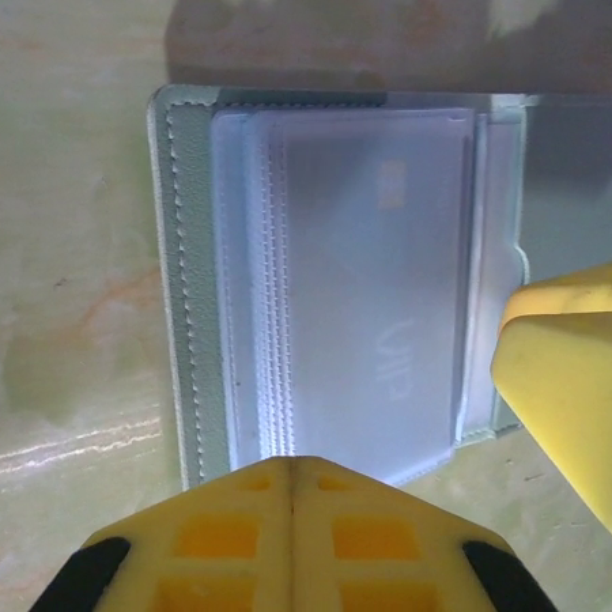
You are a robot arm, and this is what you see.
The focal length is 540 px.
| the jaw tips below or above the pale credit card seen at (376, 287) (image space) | below |
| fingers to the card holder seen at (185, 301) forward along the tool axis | 22 millimetres |
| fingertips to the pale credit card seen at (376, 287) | right 19 millimetres, then up 11 millimetres, then forward 40 millimetres |
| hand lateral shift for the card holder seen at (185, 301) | left 22 millimetres |
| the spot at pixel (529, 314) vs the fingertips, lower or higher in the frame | higher |
